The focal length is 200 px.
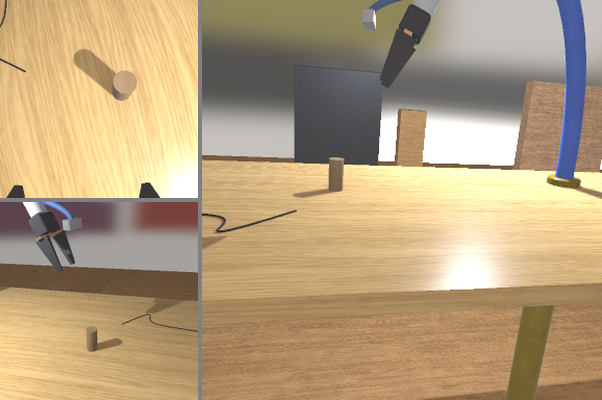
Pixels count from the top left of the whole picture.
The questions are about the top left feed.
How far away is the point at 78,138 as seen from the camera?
13.04 inches

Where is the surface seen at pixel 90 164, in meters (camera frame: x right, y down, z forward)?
(-0.013, 0.109, 0.324)

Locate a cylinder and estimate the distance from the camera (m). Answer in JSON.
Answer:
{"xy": [123, 85], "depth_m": 0.269}

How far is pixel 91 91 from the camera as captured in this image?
34.1 centimetres

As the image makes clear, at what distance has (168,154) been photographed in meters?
0.322

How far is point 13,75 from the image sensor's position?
0.352 m

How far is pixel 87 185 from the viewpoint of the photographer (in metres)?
0.319

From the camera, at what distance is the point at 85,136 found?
13.04 inches

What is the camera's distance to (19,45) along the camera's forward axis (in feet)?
1.179

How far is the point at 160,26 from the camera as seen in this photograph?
0.353 m
